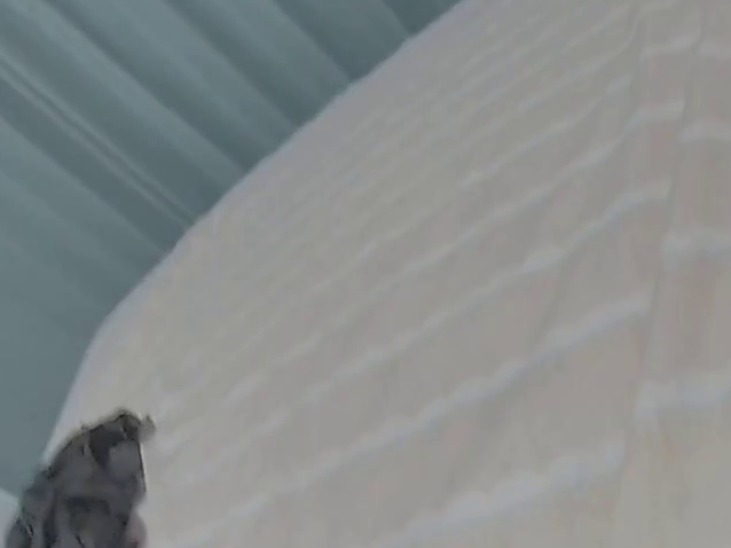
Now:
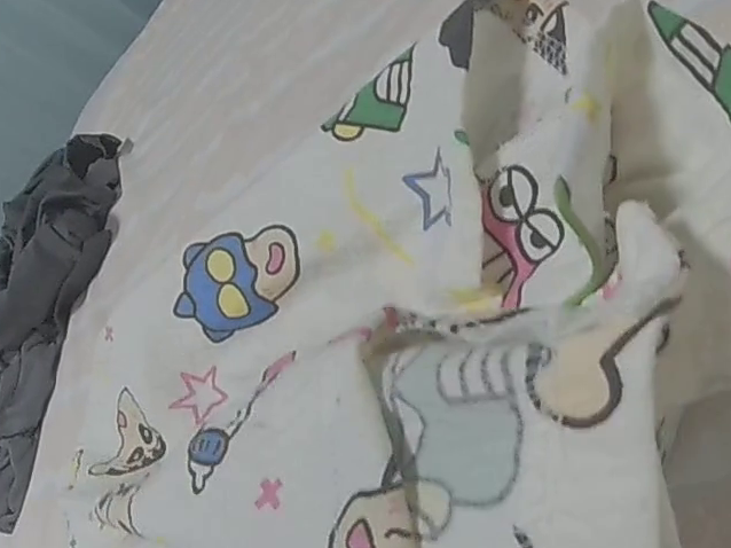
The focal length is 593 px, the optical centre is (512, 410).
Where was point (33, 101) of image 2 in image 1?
[38, 308]
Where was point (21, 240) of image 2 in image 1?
[42, 536]
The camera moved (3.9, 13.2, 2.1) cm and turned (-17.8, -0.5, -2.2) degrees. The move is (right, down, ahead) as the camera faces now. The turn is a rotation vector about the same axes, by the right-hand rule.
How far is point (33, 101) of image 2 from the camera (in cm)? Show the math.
In image 1: (38, 308)
Lens distortion: too large to triangulate
Estimated depth ≈ 138.1 cm
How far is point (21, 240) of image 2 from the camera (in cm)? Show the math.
In image 1: (42, 536)
Lens distortion: too large to triangulate
Estimated depth ≈ 52.5 cm
